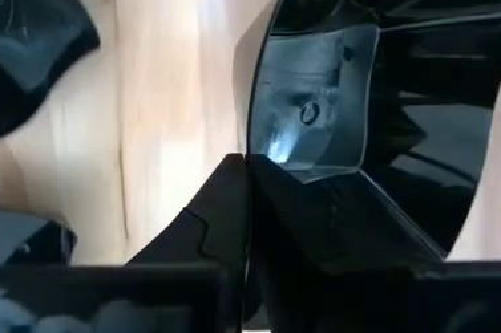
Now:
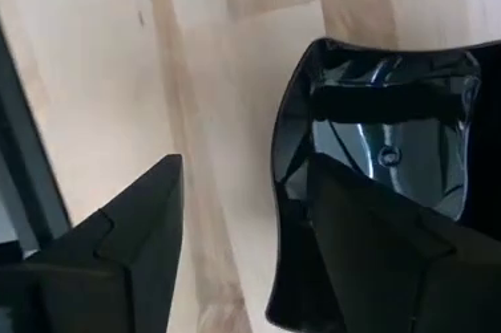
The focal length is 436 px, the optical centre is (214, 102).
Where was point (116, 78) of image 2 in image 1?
out of view
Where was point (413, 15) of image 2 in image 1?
[29, 185]
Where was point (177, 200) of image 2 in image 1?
on the gripper
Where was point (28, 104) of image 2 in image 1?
out of view
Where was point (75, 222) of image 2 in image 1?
out of view
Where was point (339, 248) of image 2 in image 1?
on the gripper
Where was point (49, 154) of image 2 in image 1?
out of view
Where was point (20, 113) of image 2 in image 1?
out of view
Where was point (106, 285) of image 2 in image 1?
on the gripper
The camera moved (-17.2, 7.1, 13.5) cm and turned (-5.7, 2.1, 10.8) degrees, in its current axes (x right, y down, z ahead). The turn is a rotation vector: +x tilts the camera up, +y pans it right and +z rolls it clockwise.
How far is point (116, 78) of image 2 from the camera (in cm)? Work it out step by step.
Same point in image 1: out of view, so can't triangulate
Depth ≈ 13.3 cm
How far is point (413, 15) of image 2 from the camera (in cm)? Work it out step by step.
Same point in image 1: (29, 185)
Lens distortion: small
With the camera's turn undone = (29, 185) rotated by (5.7, -2.1, -10.8) degrees = (28, 176)
Shift in x = 28 - 413 = -385 px
Pixels from centre = 28 - 214 = -186 px
Depth = (focal length * move right - pixels from centre * move ahead) / shift = (436 * (-17.2) - (-186) * 13.5) / (-385) = (-7499.2 - (-2511)) / (-385) = -4988.2 / (-385) = 13.0 cm
